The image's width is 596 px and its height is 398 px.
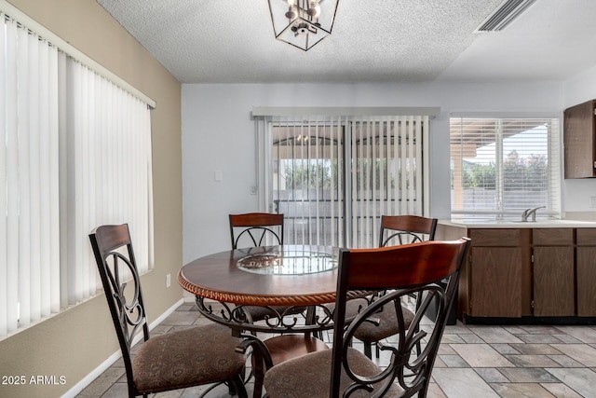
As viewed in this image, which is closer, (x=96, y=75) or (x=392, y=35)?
(x=96, y=75)

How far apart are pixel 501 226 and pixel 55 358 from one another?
10.9ft

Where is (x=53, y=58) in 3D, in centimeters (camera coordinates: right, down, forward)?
(-131, -76, 168)

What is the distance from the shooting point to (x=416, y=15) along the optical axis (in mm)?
2223

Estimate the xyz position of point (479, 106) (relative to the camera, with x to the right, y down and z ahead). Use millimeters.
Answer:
(2061, -1049, 3557)

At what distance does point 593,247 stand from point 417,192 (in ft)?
5.07

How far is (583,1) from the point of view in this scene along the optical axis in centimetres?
205

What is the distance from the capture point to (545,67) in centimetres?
316

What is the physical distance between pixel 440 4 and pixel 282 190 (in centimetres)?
217

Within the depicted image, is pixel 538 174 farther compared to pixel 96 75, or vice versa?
pixel 538 174

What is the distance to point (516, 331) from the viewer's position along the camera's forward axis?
2.68m

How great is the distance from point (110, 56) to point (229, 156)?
1530 mm

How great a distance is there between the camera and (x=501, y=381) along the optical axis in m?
1.93

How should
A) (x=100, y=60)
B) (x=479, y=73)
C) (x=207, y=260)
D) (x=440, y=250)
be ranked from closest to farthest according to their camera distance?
(x=440, y=250), (x=207, y=260), (x=100, y=60), (x=479, y=73)

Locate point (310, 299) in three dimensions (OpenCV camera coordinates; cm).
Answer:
(4, 36, 112)

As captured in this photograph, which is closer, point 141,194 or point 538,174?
point 141,194

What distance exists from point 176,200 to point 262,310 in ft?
6.54

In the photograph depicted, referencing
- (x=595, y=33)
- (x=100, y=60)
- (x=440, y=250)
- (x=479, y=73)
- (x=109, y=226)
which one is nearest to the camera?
(x=440, y=250)

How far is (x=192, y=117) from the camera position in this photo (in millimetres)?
3535

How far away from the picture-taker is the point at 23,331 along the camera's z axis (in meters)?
1.45

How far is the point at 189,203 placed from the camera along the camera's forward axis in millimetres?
3525

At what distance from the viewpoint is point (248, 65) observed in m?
3.06

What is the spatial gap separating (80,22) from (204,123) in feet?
5.46
